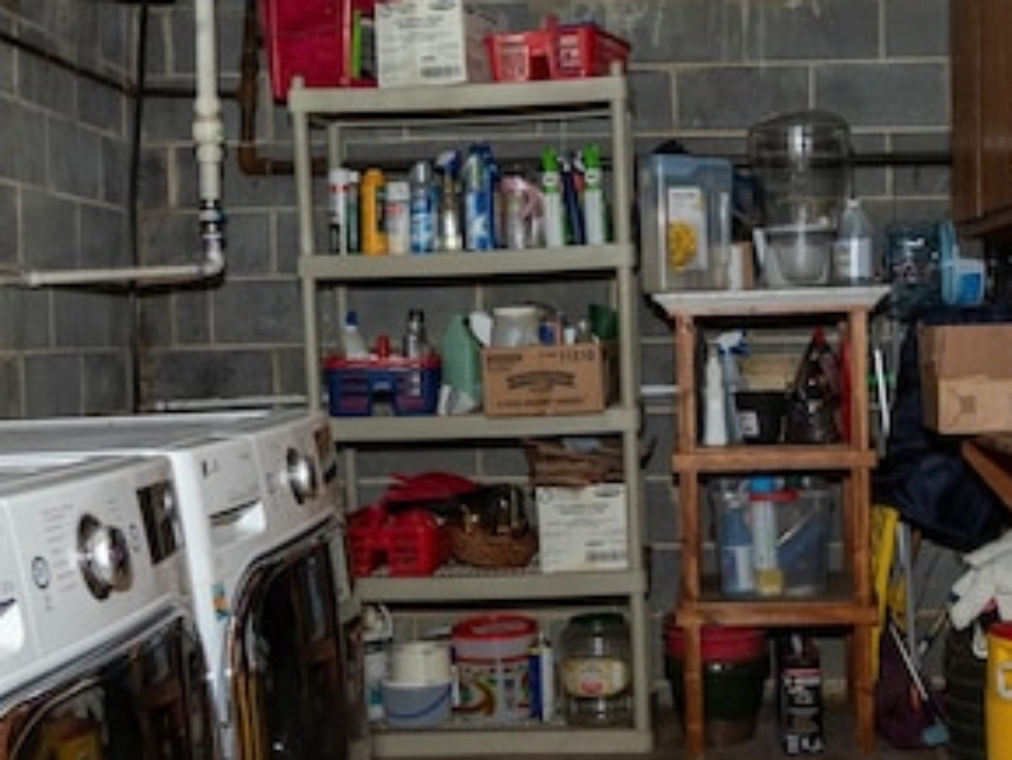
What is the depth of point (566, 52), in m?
3.264
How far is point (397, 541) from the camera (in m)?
3.338
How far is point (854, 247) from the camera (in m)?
3.467
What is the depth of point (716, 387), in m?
3.322
